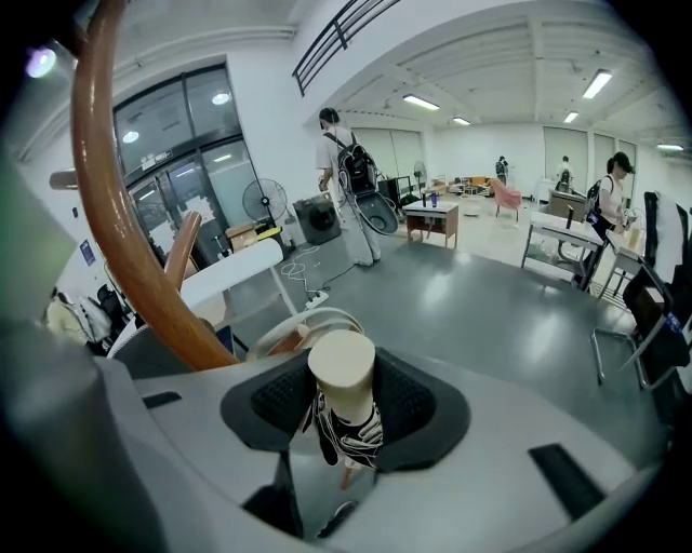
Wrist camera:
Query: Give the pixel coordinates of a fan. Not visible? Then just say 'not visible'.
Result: (264, 199)
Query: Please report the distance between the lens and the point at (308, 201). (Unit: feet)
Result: 8.7 ft.
